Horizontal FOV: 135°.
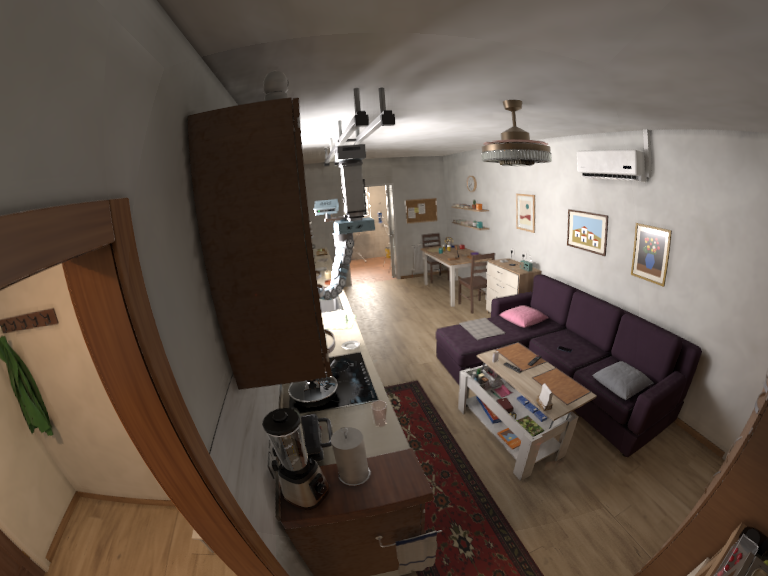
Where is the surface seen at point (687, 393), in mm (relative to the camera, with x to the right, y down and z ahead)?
(2766, 961, 1930)

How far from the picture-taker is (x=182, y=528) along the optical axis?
1.60 m

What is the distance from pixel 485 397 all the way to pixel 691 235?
7.498 feet

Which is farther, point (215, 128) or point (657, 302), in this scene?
point (657, 302)

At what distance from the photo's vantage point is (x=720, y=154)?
1.37m

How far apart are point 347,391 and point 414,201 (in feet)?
17.78

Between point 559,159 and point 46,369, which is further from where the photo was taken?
point 559,159

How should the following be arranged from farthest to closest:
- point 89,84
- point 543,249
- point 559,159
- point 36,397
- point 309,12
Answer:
point 543,249
point 559,159
point 36,397
point 309,12
point 89,84

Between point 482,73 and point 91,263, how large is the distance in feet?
5.47

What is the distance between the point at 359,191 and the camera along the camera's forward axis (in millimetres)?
2507

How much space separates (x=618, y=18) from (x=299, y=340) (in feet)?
4.80

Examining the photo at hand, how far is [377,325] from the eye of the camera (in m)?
4.90

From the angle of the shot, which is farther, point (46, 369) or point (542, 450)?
point (542, 450)

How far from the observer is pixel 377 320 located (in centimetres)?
508.1

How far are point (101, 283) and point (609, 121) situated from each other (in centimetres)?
317.1

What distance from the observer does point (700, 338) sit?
1.82m

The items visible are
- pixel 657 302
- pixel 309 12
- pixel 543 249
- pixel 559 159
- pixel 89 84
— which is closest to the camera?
pixel 89 84

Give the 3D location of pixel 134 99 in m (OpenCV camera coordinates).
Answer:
(-0.493, -0.372, 0.431)

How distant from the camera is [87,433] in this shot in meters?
1.46

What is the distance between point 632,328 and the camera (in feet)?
7.67

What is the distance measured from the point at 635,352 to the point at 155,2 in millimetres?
3593

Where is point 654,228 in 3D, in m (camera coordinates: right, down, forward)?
(2.465, -0.542, 2.210)

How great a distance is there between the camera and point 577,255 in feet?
10.99
